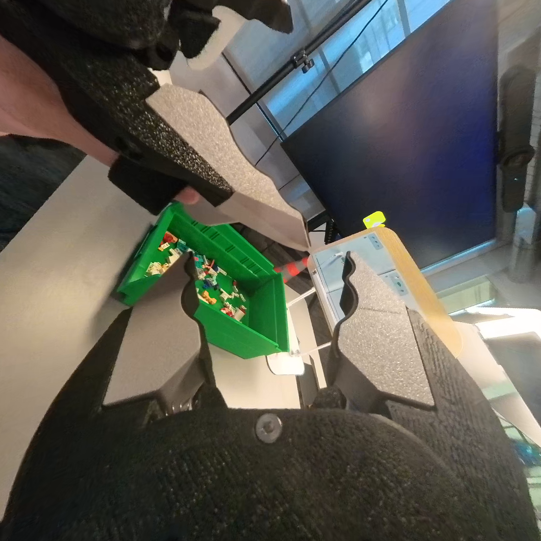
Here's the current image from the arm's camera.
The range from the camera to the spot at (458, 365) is 7 cm.
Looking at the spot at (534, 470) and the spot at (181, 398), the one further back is the spot at (534, 470).
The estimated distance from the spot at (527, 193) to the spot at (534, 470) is 474 cm.
